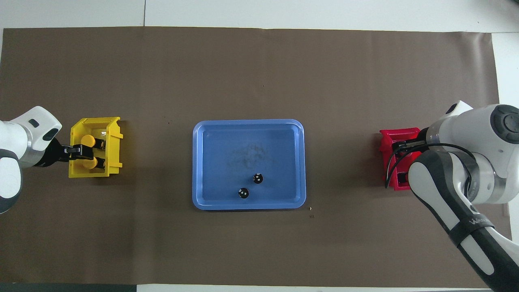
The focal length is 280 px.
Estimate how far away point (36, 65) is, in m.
0.89
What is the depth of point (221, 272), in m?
0.81
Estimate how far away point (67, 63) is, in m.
0.89
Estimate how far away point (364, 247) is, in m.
0.82
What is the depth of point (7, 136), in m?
0.49
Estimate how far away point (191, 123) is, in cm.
87.0
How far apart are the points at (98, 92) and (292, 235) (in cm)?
74.9
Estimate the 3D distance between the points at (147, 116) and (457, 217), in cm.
81.4
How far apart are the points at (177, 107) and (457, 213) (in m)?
0.75
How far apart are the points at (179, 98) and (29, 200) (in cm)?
54.7
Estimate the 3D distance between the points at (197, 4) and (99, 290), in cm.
159.1
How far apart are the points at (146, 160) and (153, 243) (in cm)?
24.9
